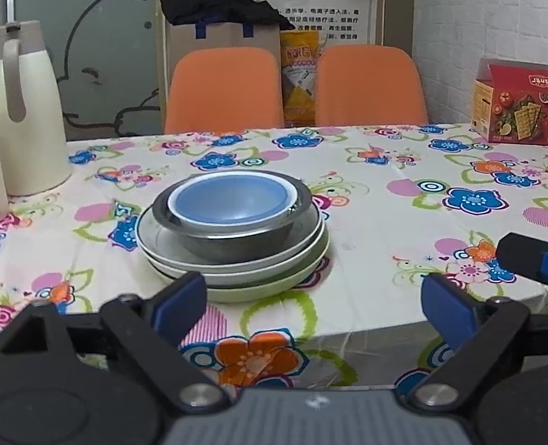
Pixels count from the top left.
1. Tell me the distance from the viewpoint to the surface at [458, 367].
~68 mm
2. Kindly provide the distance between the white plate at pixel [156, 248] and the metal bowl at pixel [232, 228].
~76 mm
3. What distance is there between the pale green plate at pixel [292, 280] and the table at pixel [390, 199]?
~218 mm
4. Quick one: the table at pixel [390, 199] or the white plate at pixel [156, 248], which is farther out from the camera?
the table
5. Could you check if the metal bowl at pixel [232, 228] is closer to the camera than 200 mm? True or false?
false
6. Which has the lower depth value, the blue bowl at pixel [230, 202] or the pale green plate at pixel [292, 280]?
the pale green plate
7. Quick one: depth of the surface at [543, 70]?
~629 mm
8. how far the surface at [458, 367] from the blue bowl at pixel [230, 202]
~332 mm
